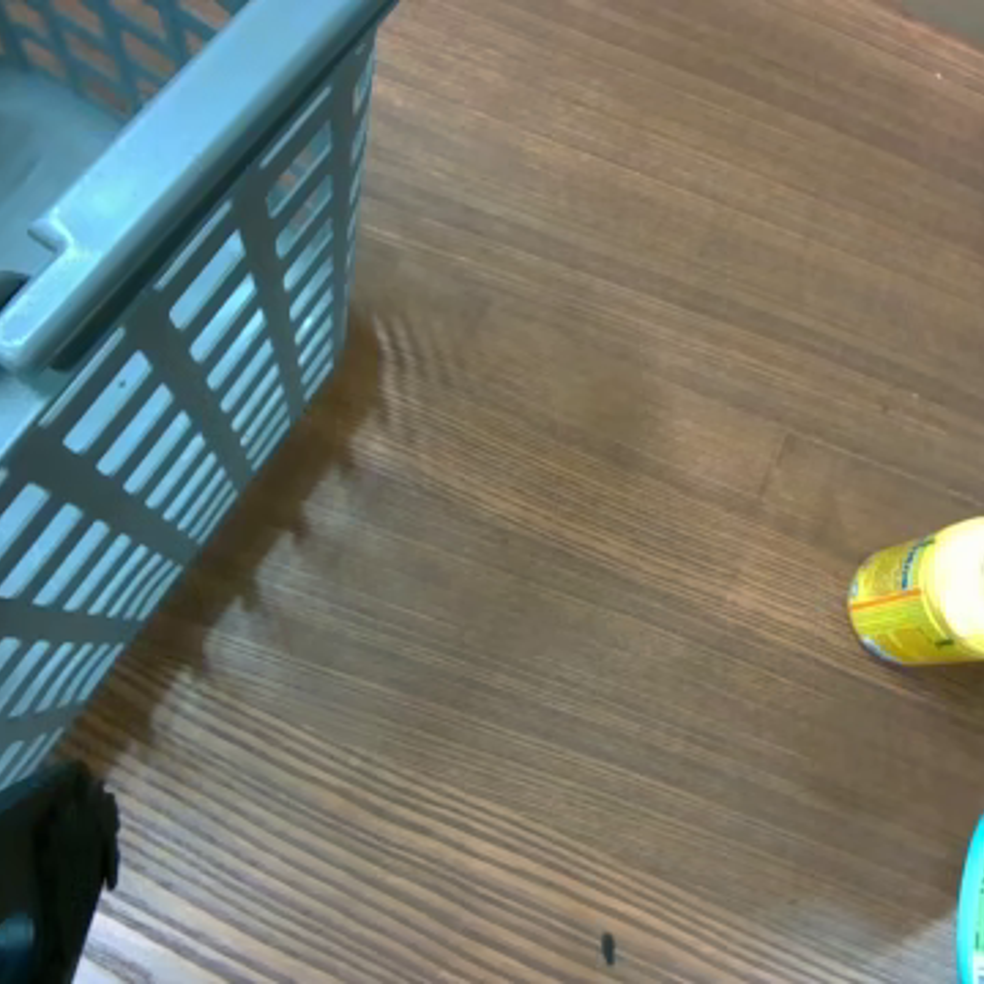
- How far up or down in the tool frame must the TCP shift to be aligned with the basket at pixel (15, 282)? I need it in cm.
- 4.3 cm up.
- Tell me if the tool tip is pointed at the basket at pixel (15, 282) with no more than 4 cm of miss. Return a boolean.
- false
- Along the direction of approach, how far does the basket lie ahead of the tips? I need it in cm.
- 6.0 cm forward.
